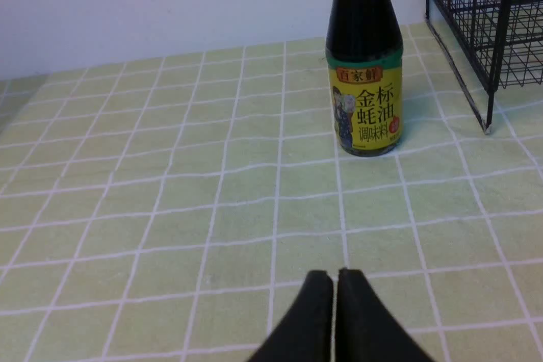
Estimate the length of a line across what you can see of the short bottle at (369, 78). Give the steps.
Physical size ≈ 5.3 cm
Edges: (329, 78), (402, 78)
Size in the image = 402 - 329 = 73 px
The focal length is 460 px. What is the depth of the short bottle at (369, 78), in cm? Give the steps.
Distance = focal length × physical size / size in the image = 460 × 5.3 / 73 = 33.4 cm
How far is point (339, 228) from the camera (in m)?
0.318
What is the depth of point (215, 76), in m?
0.503
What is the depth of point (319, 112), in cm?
42.8
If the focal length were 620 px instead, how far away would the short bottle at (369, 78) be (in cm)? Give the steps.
Distance = focal length × physical size / size in the image = 620 × 5.3 / 73 = 45.0 cm
